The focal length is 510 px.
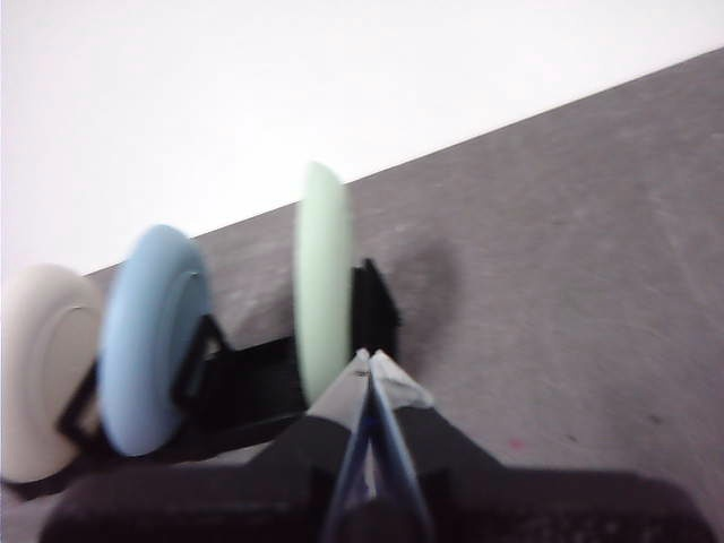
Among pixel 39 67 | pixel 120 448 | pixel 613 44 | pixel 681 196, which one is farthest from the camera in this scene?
pixel 39 67

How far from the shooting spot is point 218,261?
77.2cm

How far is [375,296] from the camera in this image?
0.434 m

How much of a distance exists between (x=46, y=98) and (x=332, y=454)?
883mm

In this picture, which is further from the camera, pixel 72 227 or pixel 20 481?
pixel 72 227

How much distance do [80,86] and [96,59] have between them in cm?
5.3

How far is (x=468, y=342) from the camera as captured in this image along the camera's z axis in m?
0.445

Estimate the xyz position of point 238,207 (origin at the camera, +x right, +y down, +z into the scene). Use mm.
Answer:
(-223, -106, 858)

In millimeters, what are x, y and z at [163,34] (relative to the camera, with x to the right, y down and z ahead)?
(-287, -326, 708)

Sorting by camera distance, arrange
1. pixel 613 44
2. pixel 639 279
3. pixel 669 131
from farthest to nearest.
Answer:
1. pixel 613 44
2. pixel 669 131
3. pixel 639 279

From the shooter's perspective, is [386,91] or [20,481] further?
[386,91]

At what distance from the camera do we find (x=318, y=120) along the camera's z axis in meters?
0.767

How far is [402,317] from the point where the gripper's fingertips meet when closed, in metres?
0.376

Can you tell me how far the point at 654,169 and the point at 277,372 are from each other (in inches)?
17.44

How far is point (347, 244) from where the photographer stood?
374 millimetres

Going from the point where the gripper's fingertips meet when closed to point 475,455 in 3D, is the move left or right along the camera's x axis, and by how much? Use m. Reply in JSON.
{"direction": "right", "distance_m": 0.017}

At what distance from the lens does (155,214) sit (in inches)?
34.39

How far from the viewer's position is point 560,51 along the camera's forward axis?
69.9cm

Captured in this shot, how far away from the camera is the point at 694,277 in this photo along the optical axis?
406mm

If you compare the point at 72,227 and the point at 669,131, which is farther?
the point at 72,227

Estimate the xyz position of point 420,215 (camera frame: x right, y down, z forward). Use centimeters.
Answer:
(6.3, -7.0, 64.9)

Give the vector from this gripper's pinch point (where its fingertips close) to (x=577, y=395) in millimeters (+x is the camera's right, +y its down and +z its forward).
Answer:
(147, 63, 230)

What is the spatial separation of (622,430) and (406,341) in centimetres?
19.8

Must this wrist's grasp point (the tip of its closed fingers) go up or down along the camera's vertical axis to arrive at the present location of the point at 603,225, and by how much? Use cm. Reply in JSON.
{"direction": "up", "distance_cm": 6.9}

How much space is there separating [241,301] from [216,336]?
0.143 metres

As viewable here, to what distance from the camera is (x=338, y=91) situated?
74.2cm
